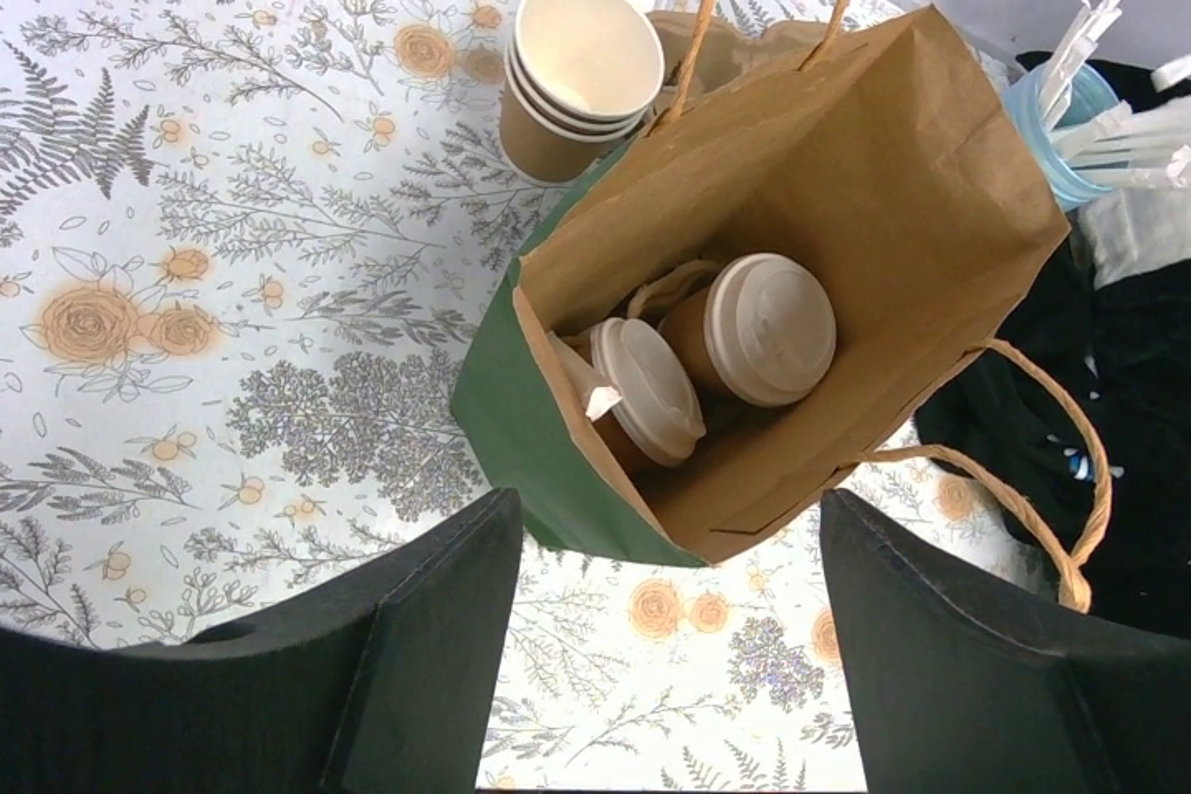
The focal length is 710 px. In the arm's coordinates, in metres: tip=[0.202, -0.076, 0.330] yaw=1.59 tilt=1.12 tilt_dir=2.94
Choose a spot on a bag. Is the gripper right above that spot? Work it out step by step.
Bag: pixel (849, 164)
Where the gripper would land: (460, 529)
Offset right in the picture ≈ 0.150 m
Offset up in the picture ≈ 0.177 m
Picture right, in the arm's axes = (cos(yaw), sin(yaw)) = (cos(1.59), sin(1.59)) = (-0.019, 1.000)
Picture up, in the arm's axes = (-sin(yaw), cos(yaw)) = (-1.000, -0.019)
Move = offset right · picture right + offset up · picture up = 0.150 · (-0.019, 1.000) + 0.177 · (-1.000, -0.019) = (-0.180, 0.147) m
Target = tip + move = (0.202, -0.076) + (-0.180, 0.147) = (0.022, 0.071) m
Distance to move = √((-0.180)² + 0.147²) = 0.232 m
Lined up (within 0.02 m)? 0.232 ≥ 0.02, so no
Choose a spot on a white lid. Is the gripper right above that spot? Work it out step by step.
White lid: pixel (771, 323)
Where the gripper would land: (460, 529)
Offset right in the picture ≈ 0.143 m
Offset up in the picture ≈ 0.112 m
Picture right, in the arm's axes = (cos(yaw), sin(yaw)) = (cos(1.59), sin(1.59)) = (-0.019, 1.000)
Picture up, in the arm's axes = (-sin(yaw), cos(yaw)) = (-1.000, -0.019)
Move = offset right · picture right + offset up · picture up = 0.143 · (-0.019, 1.000) + 0.112 · (-1.000, -0.019) = (-0.115, 0.141) m
Target = tip + move = (0.202, -0.076) + (-0.115, 0.141) = (0.087, 0.065) m
Distance to move = √((-0.115)² + 0.141²) = 0.182 m
Lined up (within 0.02 m)? 0.182 ≥ 0.02, so no
